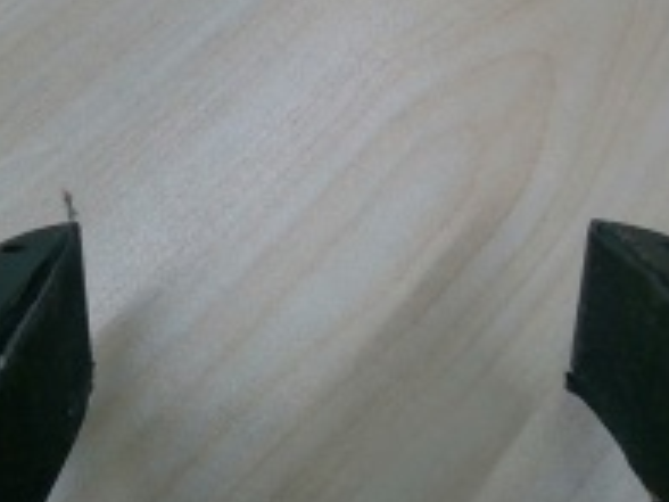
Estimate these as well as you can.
i need the depth for the point at 148,312
Answer in a sentence.
From the viewpoint of this photo, the point at 148,312 is 115 mm away.
What's the z-distance of the point at 558,52 from the camera? Answer in a sentence.
The depth of the point at 558,52 is 141 mm.
Say whether the point at 162,138 is located less than 240 mm from the camera that shot this.
yes
What's the range from the camera to the point at 445,322? Answer in a sentence.
The point at 445,322 is at a depth of 121 mm.
